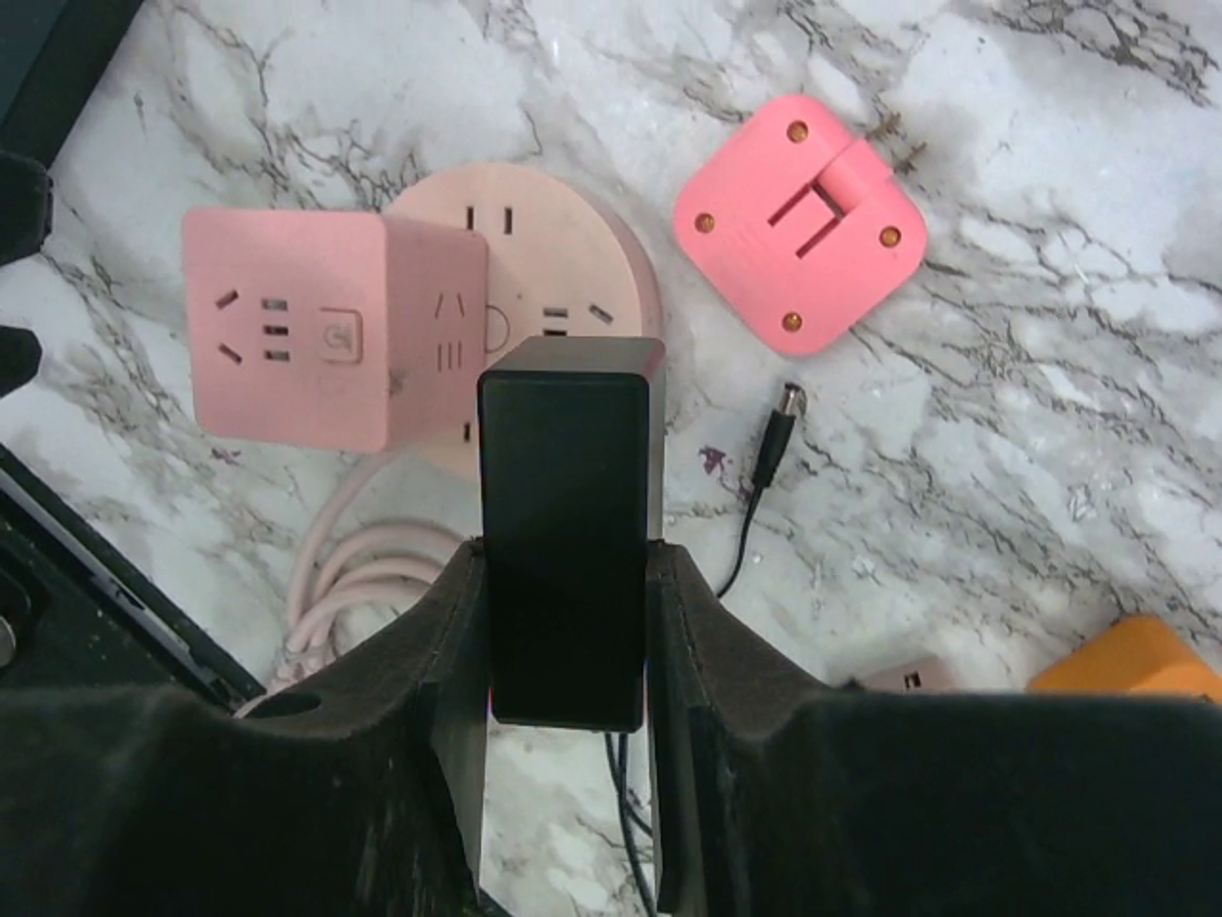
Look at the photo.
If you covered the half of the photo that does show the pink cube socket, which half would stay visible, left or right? right
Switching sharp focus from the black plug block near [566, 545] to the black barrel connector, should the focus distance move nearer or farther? farther
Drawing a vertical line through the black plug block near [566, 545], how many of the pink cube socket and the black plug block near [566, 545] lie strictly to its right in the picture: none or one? none
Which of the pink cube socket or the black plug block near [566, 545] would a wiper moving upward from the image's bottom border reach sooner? the black plug block
